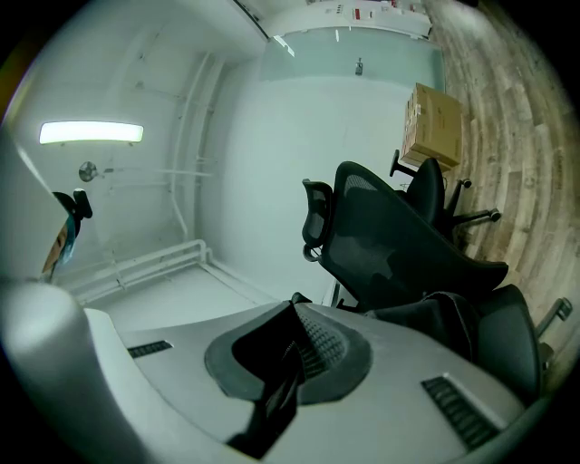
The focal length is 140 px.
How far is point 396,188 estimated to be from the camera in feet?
3.833

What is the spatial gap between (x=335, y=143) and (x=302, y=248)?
4.169 feet

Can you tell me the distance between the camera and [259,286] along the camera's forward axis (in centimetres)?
191.9

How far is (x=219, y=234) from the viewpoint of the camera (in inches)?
85.65

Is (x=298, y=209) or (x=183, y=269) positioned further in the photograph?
(x=183, y=269)

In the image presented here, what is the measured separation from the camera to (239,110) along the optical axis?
164.8cm

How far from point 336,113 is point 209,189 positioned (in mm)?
2233

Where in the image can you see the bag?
(453, 316)

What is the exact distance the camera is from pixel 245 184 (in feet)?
6.019

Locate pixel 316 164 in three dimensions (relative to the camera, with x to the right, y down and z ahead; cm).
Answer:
(27.7, -76.7, 143.5)

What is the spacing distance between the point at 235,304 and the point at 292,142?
2.144 m

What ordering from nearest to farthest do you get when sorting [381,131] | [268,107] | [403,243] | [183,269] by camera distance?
[403,243] → [381,131] → [268,107] → [183,269]

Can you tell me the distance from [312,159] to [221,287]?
2.085 meters

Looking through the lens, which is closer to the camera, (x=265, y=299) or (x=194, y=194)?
(x=265, y=299)

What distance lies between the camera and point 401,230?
0.323 m

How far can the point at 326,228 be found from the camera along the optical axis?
0.610 metres

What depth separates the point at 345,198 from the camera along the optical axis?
0.448 metres

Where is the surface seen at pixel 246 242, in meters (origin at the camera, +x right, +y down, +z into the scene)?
(-0.681, 0.143, 1.972)
